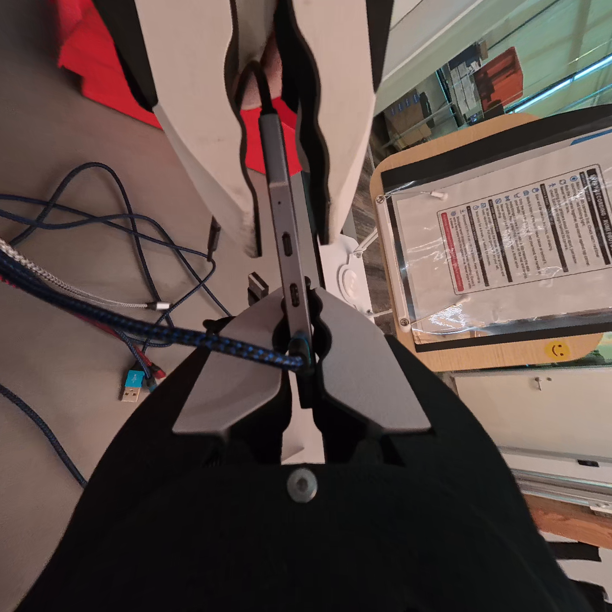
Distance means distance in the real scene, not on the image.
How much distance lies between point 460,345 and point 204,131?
38.9 centimetres

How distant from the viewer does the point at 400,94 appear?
2901mm

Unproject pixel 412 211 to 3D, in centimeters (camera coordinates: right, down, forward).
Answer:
(16.2, -14.3, 39.0)

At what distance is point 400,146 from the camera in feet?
10.970

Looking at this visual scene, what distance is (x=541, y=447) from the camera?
3063 millimetres

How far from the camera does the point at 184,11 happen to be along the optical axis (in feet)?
0.242

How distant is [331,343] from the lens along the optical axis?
0.092 metres

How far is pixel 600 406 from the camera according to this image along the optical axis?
2746 millimetres

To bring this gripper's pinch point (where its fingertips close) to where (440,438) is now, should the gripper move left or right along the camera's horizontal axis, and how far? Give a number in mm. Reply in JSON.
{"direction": "right", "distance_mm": 34}

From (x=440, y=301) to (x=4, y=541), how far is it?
0.465 metres

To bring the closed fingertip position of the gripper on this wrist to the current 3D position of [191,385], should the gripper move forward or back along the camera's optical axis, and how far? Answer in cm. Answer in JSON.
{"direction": "back", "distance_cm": 6.9}

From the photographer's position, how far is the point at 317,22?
82 millimetres

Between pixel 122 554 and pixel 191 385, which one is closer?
pixel 122 554

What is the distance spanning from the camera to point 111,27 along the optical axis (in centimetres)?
7.1

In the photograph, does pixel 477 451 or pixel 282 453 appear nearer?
pixel 477 451

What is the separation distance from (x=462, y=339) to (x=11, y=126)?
1.692 ft

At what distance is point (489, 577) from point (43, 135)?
0.362 m

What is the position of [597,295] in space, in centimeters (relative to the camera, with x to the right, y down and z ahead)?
(34.8, -1.2, 30.6)

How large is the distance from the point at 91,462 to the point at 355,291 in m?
0.463

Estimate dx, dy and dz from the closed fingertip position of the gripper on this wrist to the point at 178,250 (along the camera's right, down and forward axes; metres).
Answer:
(-0.138, -0.054, 0.137)

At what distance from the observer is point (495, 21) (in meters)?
2.323

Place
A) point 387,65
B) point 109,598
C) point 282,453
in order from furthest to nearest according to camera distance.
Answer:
point 387,65 > point 282,453 > point 109,598

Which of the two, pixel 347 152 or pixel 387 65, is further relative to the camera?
pixel 387 65

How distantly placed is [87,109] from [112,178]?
2.68 inches

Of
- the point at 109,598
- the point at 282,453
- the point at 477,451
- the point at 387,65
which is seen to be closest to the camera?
the point at 109,598

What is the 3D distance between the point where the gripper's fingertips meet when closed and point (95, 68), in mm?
277

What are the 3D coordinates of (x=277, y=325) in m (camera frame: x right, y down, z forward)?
(-0.011, 0.008, 0.100)
